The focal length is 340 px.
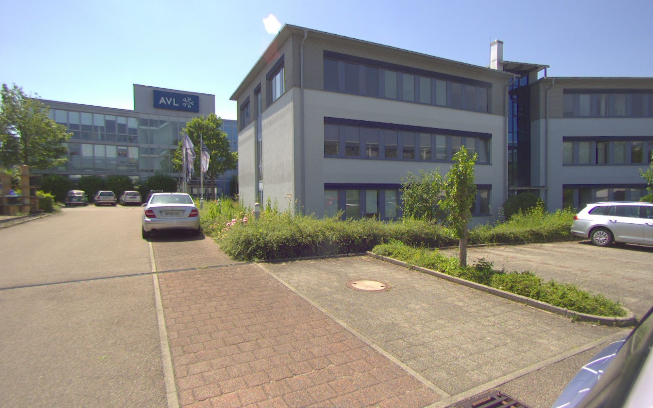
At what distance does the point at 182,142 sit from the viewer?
2854cm

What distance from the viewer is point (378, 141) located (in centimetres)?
1836

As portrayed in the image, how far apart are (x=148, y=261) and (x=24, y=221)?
1452 cm

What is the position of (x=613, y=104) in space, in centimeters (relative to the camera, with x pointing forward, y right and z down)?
(2347, 2026, -642)

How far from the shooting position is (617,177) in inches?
919

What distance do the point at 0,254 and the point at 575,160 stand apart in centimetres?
2998

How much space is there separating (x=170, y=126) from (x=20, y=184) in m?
28.0

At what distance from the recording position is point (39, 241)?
32.9 feet

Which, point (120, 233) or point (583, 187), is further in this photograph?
point (583, 187)

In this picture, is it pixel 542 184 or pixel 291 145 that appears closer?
pixel 291 145

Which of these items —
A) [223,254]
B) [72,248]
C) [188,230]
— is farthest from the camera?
[188,230]

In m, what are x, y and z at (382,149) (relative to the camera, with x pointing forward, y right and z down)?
(18.41, 3.27, -2.67)

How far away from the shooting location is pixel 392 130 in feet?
61.9

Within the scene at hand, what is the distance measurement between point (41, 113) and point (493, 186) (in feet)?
126

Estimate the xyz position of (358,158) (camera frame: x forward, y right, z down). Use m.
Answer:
(17.57, 1.87, -2.09)

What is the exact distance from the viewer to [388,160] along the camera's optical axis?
60.4ft

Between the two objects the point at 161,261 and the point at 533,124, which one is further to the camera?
the point at 533,124

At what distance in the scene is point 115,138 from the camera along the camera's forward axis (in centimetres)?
4191

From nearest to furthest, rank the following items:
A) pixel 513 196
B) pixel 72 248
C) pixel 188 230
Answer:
pixel 72 248 < pixel 188 230 < pixel 513 196

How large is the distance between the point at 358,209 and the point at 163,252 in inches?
448

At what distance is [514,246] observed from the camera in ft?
34.0

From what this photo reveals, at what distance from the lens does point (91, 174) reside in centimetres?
4064

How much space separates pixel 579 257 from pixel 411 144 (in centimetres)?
1169
